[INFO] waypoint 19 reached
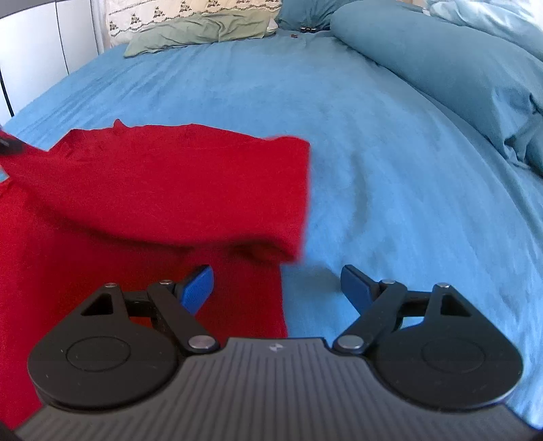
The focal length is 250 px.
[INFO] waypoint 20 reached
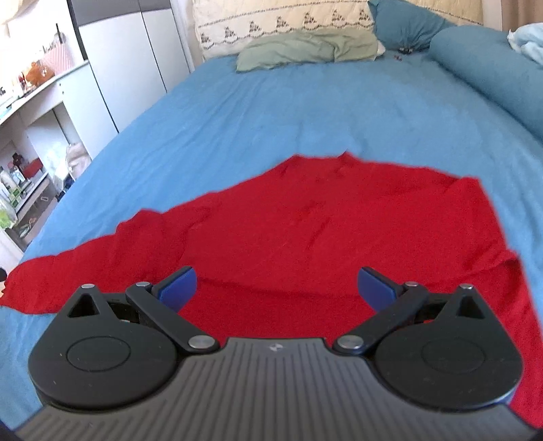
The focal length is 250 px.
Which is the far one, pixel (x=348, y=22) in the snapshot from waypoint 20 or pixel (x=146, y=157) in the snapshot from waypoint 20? Farther: pixel (x=348, y=22) in the snapshot from waypoint 20
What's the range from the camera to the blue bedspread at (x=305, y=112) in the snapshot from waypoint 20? The blue bedspread at (x=305, y=112) in the snapshot from waypoint 20 sits about 53.8 centimeters away.
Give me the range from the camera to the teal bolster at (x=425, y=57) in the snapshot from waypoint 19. Estimated at 32.8 centimeters.
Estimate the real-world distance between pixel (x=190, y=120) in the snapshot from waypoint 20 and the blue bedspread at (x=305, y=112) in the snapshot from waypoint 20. Around 31.5 centimeters.
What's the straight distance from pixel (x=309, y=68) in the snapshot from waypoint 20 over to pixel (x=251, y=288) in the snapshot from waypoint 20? About 90.5 centimeters, straight-line.
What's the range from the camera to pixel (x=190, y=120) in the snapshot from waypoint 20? Roughly 63.1 centimeters from the viewpoint.
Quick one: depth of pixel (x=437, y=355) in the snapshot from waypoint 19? The depth is 4.6 centimeters.
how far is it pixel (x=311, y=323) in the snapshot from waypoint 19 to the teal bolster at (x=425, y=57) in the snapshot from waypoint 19 Straight line: 46.9 centimeters.
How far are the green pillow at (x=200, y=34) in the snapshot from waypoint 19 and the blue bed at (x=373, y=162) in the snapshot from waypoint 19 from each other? Somewhere around 85.3 centimeters.
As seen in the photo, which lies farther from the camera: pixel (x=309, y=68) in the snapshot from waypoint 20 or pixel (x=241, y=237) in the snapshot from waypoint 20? My answer is pixel (x=309, y=68) in the snapshot from waypoint 20.
